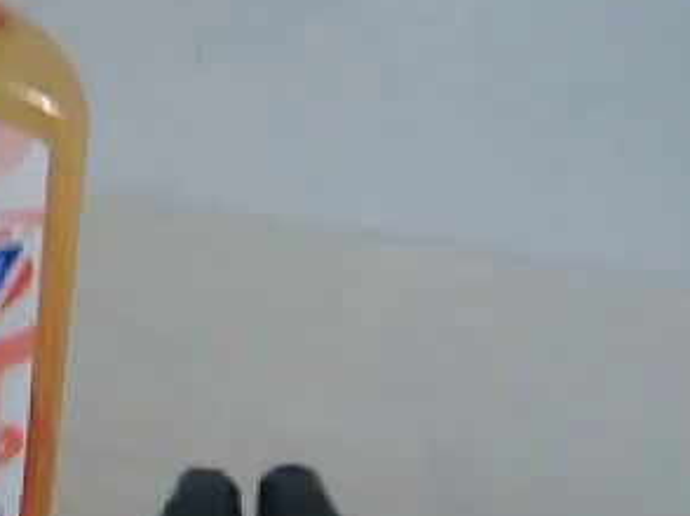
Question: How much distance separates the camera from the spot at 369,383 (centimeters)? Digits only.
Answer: 56.2

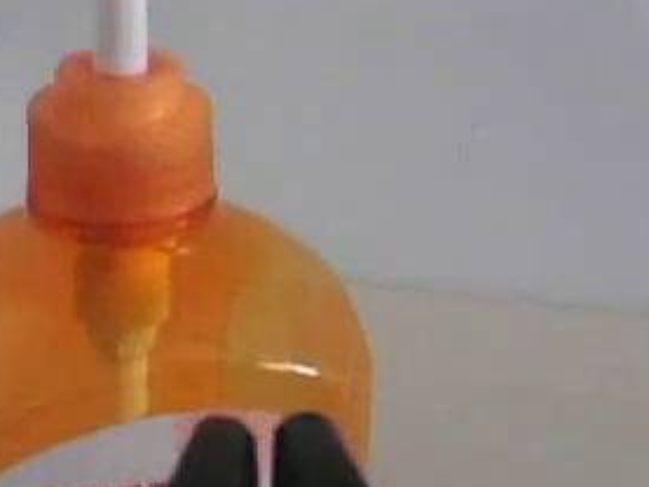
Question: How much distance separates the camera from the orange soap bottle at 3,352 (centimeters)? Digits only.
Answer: 20.5

